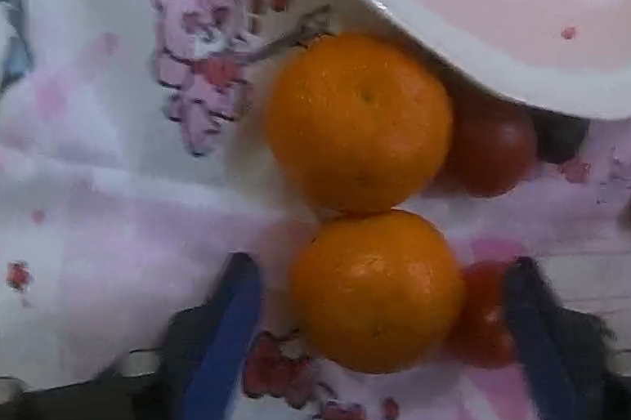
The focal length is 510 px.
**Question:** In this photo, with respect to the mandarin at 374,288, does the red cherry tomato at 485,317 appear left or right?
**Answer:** right

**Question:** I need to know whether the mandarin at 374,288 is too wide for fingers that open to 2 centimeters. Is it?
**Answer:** yes

